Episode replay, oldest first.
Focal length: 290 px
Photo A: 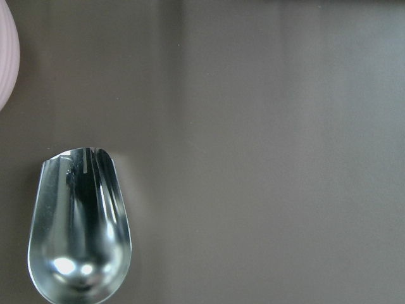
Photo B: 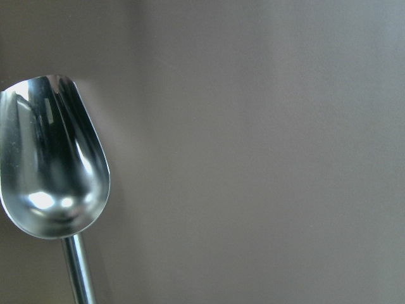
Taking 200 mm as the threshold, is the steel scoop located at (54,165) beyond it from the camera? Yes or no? Yes
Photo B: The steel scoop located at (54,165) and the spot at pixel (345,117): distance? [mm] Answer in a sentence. Taking depth into account, the steel scoop located at (54,165) and the spot at pixel (345,117) are 292 mm apart.
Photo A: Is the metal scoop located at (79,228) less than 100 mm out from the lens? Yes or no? No
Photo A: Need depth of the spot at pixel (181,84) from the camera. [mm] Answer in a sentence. Along the camera's viewing axis, the spot at pixel (181,84) is 299 mm out.
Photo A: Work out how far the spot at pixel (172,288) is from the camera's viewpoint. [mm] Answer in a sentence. The spot at pixel (172,288) is at a depth of 311 mm.
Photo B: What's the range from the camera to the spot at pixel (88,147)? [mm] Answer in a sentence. The range from the camera to the spot at pixel (88,147) is 268 mm.
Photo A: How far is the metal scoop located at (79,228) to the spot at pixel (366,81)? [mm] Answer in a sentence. The real-world distance between the metal scoop located at (79,228) and the spot at pixel (366,81) is approximately 322 mm.
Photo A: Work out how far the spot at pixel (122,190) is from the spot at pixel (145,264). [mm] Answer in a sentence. The distance from the spot at pixel (122,190) to the spot at pixel (145,264) is 82 mm.
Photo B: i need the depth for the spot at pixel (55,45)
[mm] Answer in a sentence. The spot at pixel (55,45) appears at a camera distance of 270 mm.
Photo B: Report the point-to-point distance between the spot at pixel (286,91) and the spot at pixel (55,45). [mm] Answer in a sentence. The spot at pixel (286,91) and the spot at pixel (55,45) are 225 mm apart.
